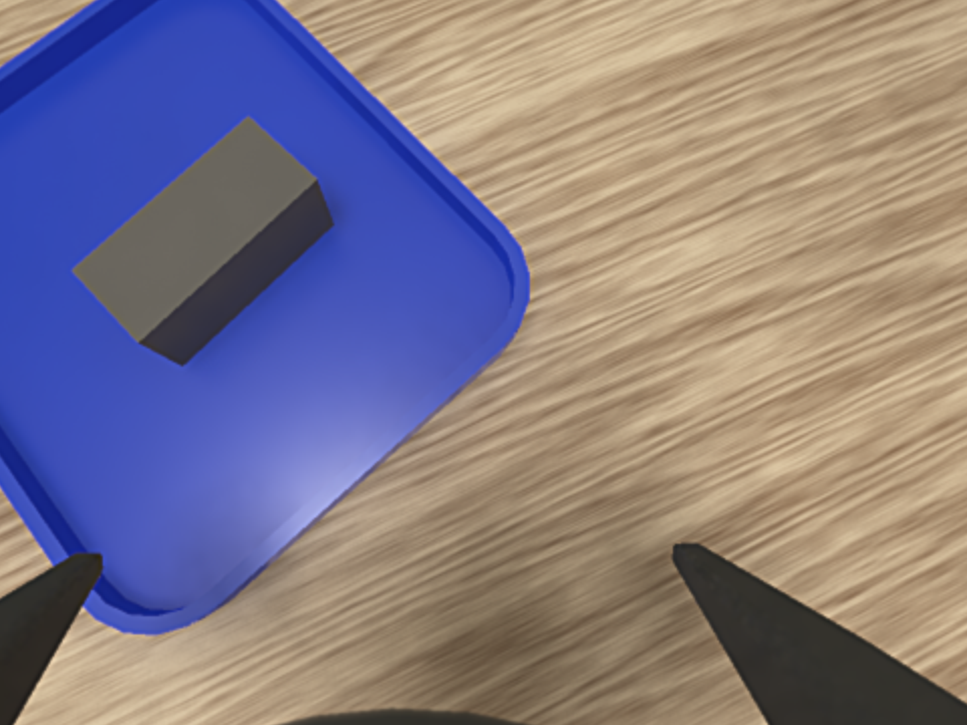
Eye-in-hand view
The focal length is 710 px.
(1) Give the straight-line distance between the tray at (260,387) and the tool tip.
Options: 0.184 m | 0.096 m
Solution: 0.096 m
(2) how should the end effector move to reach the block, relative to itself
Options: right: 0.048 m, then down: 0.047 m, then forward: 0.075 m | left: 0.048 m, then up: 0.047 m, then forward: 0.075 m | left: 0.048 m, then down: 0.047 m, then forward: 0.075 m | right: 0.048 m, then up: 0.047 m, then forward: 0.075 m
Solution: left: 0.048 m, then up: 0.047 m, then forward: 0.075 m
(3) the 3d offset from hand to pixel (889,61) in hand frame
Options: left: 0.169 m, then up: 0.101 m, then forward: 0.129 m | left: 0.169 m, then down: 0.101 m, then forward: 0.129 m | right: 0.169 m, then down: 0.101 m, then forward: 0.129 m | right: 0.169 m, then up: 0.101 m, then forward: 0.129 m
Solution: right: 0.169 m, then up: 0.101 m, then forward: 0.129 m
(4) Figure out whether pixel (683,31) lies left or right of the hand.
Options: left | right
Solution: right
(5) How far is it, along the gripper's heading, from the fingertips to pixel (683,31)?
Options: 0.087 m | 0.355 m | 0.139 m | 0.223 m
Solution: 0.139 m
